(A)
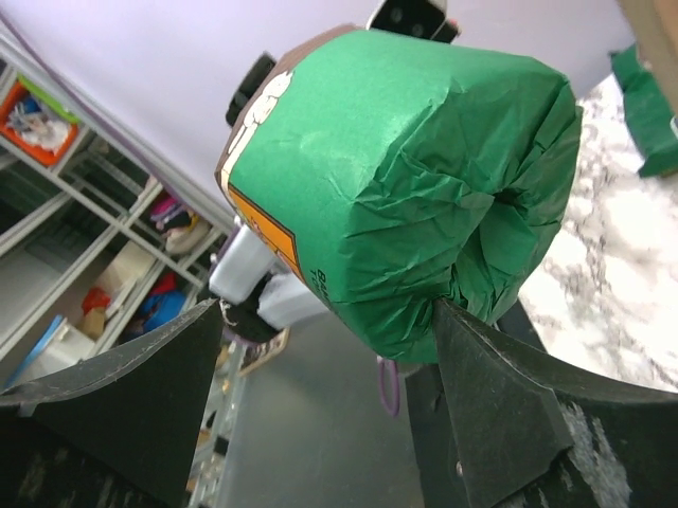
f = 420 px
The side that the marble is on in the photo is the right.
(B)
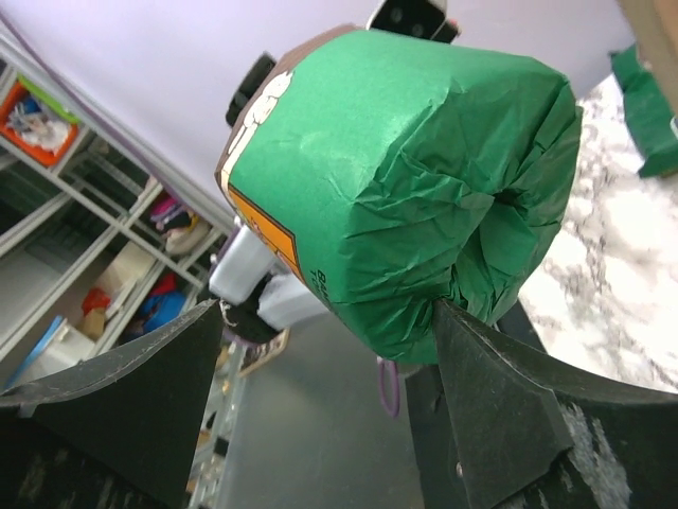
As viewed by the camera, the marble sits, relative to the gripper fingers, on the right.
